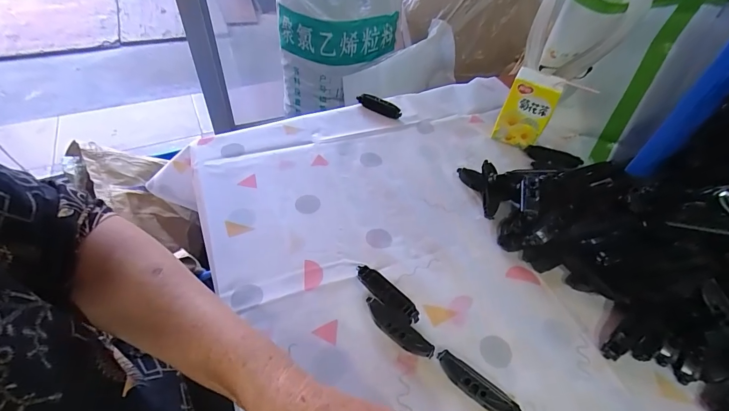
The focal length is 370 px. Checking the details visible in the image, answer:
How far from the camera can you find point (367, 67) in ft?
3.069

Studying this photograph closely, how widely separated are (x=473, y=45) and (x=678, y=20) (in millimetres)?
619

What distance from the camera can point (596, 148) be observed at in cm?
54.6

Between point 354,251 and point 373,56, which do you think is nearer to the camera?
point 354,251

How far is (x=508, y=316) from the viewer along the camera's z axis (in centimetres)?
38.8

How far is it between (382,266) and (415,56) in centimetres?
66.6

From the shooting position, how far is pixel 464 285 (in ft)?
1.341

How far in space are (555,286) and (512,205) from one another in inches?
4.79

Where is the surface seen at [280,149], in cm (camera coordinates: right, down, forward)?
(-12.1, -8.0, 52.6)

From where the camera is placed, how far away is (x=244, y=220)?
17.38 inches

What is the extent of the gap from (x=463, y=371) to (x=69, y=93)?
1899 millimetres

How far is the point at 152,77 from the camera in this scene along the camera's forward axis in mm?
1567

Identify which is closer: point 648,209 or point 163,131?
point 648,209

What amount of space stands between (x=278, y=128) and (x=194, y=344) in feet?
1.240

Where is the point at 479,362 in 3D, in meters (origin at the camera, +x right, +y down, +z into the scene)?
(0.112, 0.152, 0.356)

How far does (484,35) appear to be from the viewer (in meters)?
0.992

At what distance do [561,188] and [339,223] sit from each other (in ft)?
0.919

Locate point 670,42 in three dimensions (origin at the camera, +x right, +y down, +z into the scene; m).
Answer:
(0.377, -0.201, 0.450)

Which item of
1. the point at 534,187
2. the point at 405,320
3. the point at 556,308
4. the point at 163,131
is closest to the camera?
the point at 405,320

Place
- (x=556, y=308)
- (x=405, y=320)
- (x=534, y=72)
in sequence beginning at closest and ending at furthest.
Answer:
(x=405, y=320) → (x=556, y=308) → (x=534, y=72)

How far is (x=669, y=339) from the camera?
37.2cm

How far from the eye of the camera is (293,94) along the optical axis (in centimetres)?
108.9

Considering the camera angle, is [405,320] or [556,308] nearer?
[405,320]
